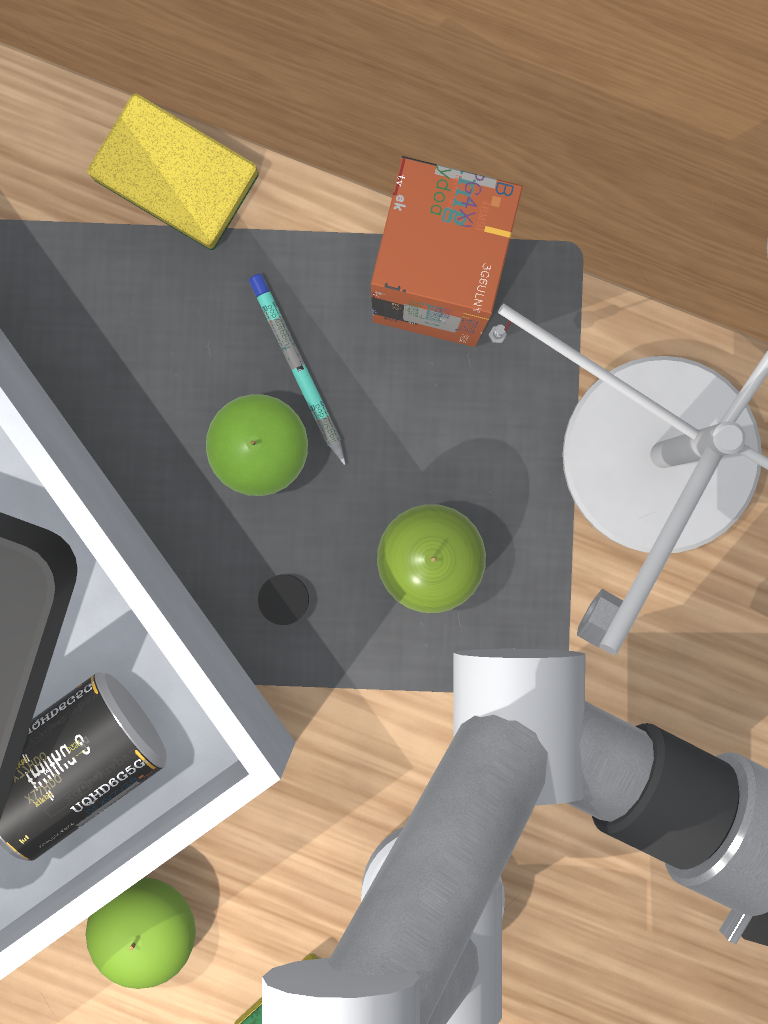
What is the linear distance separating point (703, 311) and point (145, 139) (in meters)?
0.971

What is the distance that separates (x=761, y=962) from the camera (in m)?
1.155

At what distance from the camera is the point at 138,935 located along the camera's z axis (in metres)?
1.091

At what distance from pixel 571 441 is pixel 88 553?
0.326m

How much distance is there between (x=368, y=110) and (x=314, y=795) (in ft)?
3.370

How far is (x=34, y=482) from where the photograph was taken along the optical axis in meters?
1.154

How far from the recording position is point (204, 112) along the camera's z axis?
77.18 inches

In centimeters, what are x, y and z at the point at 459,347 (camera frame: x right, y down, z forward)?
(5.0, -10.9, 115.8)

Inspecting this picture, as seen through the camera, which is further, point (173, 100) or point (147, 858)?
point (173, 100)

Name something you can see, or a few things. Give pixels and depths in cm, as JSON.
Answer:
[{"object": "cap", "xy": [283, 599], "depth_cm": 114.3}, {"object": "can", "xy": [77, 765], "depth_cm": 107.9}]

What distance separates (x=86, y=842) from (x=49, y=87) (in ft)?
1.640

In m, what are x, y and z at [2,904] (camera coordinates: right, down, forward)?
(-0.251, 0.258, 1.152)

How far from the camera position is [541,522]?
115.7cm

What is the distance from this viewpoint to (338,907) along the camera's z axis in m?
1.155

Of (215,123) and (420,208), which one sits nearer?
(420,208)

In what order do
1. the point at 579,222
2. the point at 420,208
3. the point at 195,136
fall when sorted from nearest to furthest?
1. the point at 420,208
2. the point at 195,136
3. the point at 579,222

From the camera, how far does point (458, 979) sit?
91.0 cm

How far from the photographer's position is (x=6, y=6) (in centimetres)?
196.1
